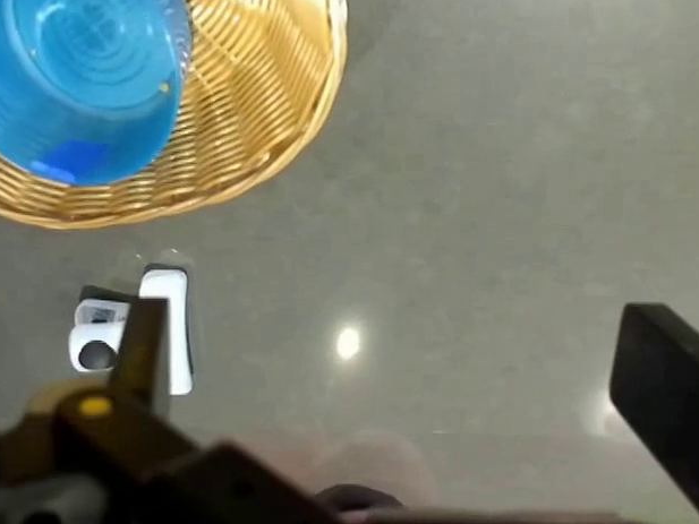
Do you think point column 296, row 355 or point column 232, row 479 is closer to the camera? Point column 232, row 479
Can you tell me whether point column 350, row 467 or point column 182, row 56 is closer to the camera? Point column 182, row 56
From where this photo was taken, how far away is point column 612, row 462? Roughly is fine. Roughly 0.50 m
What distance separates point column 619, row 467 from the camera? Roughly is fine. Roughly 0.50 m
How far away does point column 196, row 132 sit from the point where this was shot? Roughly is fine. Roughly 0.38 m
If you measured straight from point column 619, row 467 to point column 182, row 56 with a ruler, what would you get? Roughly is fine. Roughly 0.34 m
